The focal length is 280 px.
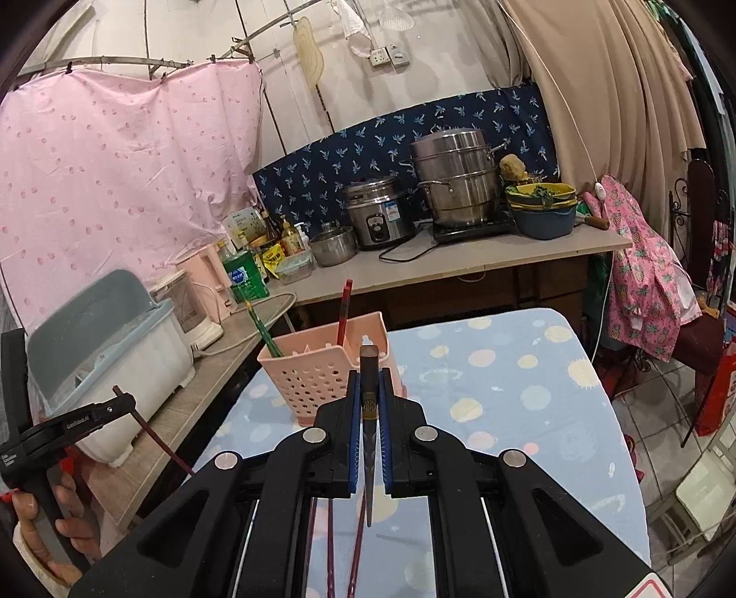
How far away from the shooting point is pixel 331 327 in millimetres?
416

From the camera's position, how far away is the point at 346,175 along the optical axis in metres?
1.208

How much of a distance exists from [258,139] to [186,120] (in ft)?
1.521

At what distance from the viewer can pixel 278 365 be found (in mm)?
381

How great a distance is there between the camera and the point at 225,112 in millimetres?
981

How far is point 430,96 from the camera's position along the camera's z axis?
102.9cm

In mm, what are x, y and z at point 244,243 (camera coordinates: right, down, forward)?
(-527, -276, 1092)

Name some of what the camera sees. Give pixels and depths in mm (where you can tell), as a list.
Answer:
- counter [483, 258]: 735 mm
- electric kettle [207, 281]: 797 mm
- rice cooker [375, 214]: 999 mm
- dish rack [115, 350]
- stacked steel steamer [456, 180]: 792 mm
- pink sheet [115, 175]

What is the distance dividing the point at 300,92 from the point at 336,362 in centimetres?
141.1

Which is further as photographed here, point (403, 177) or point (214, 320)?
point (403, 177)

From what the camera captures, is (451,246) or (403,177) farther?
(403,177)

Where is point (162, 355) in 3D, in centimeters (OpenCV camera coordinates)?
(-43.5, 9.7, 47.9)

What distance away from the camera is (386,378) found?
0.381 ft

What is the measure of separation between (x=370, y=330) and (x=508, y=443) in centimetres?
24.9

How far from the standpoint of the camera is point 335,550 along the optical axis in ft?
0.776

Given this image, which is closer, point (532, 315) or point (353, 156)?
point (532, 315)

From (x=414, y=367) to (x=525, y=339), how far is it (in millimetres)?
206

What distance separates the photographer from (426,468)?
66mm
